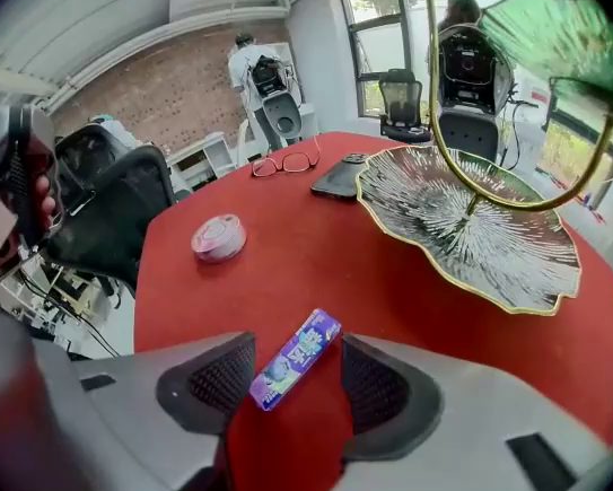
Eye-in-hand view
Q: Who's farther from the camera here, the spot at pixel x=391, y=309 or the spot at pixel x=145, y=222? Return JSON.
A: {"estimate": "spot at pixel x=145, y=222"}
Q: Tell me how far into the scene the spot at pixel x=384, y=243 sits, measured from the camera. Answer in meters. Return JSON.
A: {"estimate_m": 0.168}
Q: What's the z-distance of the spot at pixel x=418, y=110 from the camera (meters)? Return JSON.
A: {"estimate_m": 1.556}
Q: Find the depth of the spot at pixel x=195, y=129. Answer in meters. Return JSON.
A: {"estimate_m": 2.214}
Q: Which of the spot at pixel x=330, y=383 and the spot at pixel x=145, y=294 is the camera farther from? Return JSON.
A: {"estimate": "spot at pixel x=145, y=294"}
